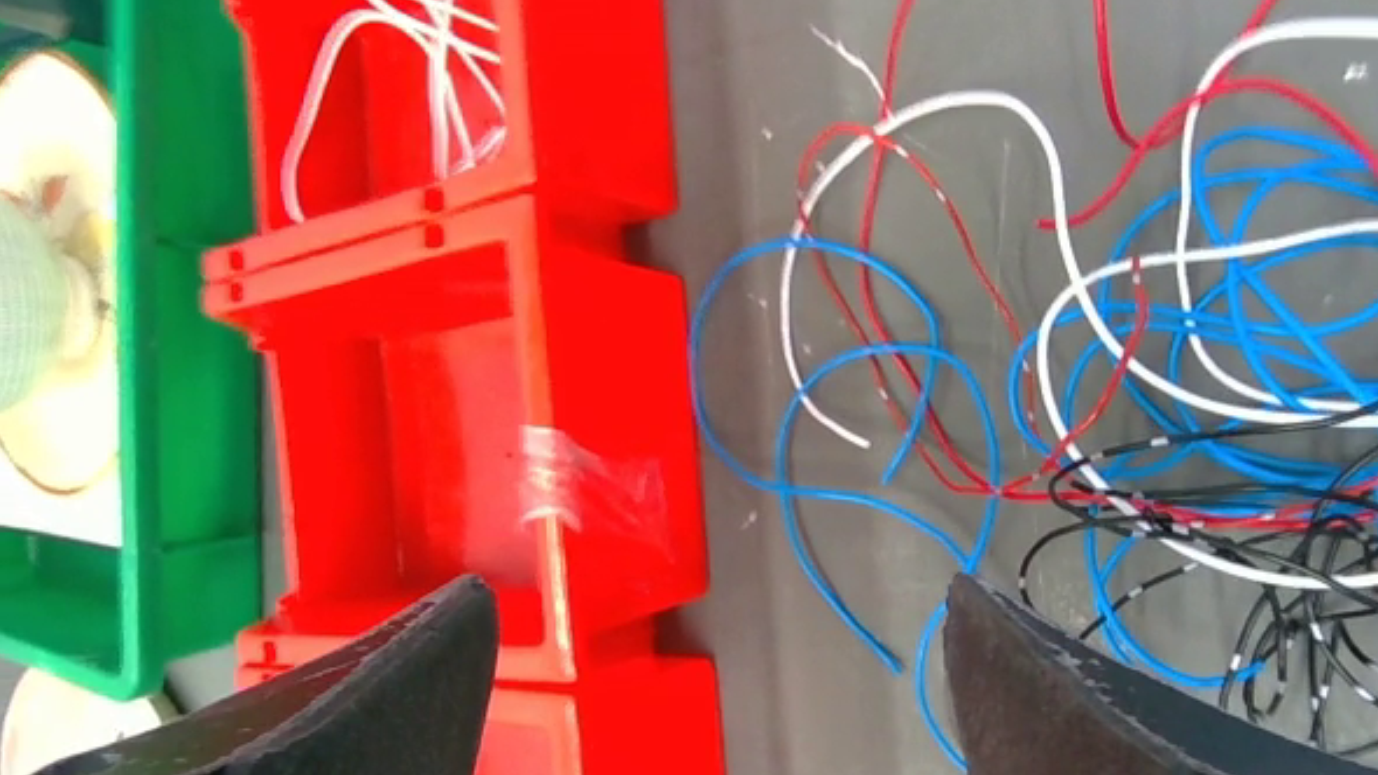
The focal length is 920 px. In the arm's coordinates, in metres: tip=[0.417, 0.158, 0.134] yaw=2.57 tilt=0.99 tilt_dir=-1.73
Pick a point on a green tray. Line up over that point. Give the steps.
Green tray: pixel (101, 615)
Going straight down, the gripper lands at: (949, 544)
Offset right in the picture ≈ -0.422 m
Offset up in the picture ≈ -0.055 m
Picture right, in the arm's axes = (cos(yaw), sin(yaw)) = (cos(2.57), sin(2.57)) = (-0.841, 0.541)
Picture up, in the arm's axes = (-sin(yaw), cos(yaw)) = (-0.541, -0.841)
Move = offset right × picture right + offset up × picture up = -0.422 × (-0.841, 0.541) + (-0.055) × (-0.541, -0.841) = (0.385, -0.182) m
Goal = tip + move = (0.417, 0.158) + (0.385, -0.182) = (0.802, -0.024) m
Distance to move = √(0.385² + (-0.182)²) = 0.426 m
Lined up to begin with (within 0.02 m)? 0.426 ≥ 0.02, so no
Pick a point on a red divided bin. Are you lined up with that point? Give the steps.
Red divided bin: pixel (423, 344)
Going straight down, the gripper lands at: (949, 544)
Offset right in the picture ≈ -0.205 m
Offset up in the picture ≈ 0.067 m
Picture right, in the arm's axes = (cos(yaw), sin(yaw)) = (cos(2.57), sin(2.57)) = (-0.841, 0.541)
Picture up, in the arm's axes = (-sin(yaw), cos(yaw)) = (-0.541, -0.841)
Move = offset right × picture right + offset up × picture up = -0.205 × (-0.841, 0.541) + 0.067 × (-0.541, -0.841) = (0.136, -0.167) m
Goal = tip + move = (0.417, 0.158) + (0.136, -0.167) = (0.553, -0.009) m
Distance to move = √(0.136² + (-0.167)²) = 0.215 m
Lined up (within 0.02 m)? 0.215 ≥ 0.02, so no
